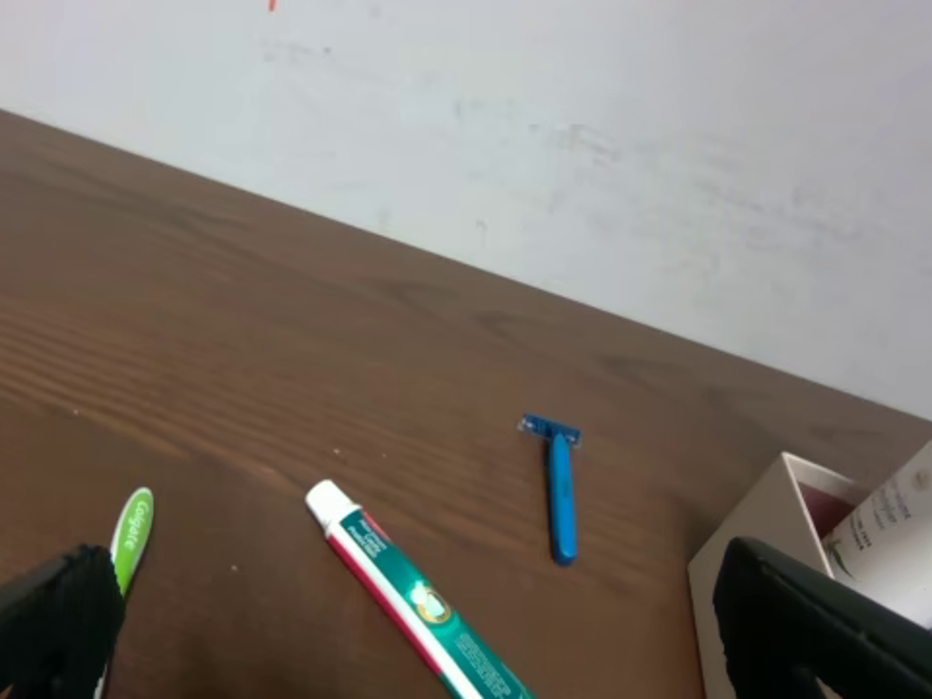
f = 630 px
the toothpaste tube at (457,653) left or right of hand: Right
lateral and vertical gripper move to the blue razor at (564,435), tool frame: 10 cm right / 15 cm down
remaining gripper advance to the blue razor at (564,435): 27 cm
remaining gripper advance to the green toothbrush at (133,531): 13 cm
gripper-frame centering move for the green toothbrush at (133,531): 11 cm left / 11 cm down
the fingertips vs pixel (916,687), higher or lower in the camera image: Higher
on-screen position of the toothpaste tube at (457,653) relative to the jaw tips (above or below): Below
